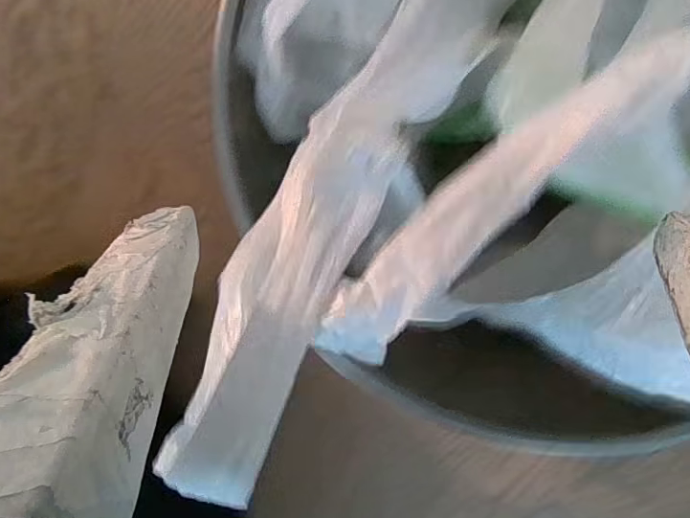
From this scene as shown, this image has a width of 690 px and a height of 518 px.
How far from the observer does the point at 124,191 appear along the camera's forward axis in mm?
584

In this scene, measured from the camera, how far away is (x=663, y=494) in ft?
1.733

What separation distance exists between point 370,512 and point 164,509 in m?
0.235

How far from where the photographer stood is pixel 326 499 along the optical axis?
641 millimetres

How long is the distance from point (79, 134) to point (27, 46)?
0.086 metres

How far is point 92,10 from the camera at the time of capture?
532 mm

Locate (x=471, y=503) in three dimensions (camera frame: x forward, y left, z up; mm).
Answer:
(590, -123, -238)

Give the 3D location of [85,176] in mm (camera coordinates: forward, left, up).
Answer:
(591, 242, 77)

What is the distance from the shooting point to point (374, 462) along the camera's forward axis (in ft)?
1.988

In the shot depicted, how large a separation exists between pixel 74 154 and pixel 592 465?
21.75 inches

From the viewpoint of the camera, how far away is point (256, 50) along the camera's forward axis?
18.8cm

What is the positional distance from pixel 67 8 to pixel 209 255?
9.47 inches

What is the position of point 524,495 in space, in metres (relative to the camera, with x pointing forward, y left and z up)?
(0.569, -0.169, -0.223)

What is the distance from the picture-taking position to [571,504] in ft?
1.831

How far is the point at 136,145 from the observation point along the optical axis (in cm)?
56.3

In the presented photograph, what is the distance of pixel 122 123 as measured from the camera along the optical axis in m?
0.560
